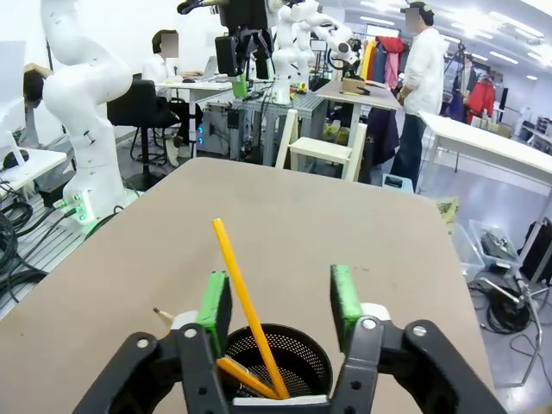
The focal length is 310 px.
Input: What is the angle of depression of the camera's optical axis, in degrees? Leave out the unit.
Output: 29
